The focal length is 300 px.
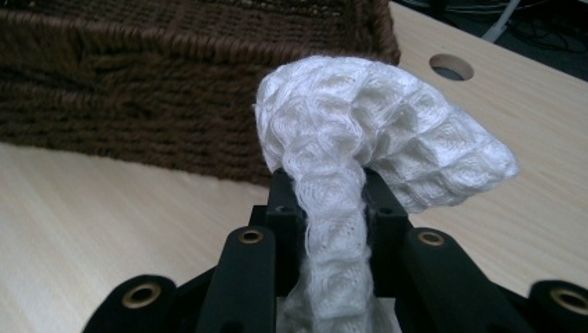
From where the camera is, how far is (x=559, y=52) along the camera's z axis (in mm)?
1538

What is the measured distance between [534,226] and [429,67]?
195 millimetres

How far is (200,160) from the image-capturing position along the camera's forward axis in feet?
0.72

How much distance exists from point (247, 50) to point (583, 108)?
366mm

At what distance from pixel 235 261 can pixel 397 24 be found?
40.9 cm

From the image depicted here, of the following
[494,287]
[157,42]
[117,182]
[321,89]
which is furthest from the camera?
[117,182]

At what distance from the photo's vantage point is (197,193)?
228 millimetres

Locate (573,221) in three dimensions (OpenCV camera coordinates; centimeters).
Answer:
(21.7, 4.3, 23.2)

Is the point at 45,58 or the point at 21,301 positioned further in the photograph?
the point at 21,301

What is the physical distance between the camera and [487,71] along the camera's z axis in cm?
34.0

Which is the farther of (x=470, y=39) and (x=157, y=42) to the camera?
(x=470, y=39)

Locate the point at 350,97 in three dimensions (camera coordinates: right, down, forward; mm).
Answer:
(16, -19, 84)

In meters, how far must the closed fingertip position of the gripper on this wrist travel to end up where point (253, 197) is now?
0.12

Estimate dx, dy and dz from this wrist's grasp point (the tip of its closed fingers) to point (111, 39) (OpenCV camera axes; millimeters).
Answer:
(-94, -66, 27)

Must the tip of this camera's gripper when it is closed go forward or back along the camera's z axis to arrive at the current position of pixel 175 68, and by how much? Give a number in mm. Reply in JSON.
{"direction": "forward", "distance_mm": 40}

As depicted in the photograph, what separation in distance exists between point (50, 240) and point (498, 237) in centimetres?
31.5

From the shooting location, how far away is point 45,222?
0.21 metres

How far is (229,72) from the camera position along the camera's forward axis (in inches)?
5.95

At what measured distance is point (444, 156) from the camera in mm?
87

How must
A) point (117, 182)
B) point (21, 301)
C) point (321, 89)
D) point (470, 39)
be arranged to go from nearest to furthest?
point (321, 89) → point (21, 301) → point (117, 182) → point (470, 39)

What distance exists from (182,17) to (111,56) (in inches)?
9.62

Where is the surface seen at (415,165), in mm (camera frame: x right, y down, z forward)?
(37, 0, 92)

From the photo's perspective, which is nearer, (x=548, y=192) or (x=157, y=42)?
(x=157, y=42)

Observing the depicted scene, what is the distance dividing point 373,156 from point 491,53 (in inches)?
14.55

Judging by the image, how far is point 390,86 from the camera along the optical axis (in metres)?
0.09

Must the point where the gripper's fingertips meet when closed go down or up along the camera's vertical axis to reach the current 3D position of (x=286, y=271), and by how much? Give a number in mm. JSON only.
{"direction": "down", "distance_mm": 20}

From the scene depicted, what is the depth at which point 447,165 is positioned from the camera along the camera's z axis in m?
0.09
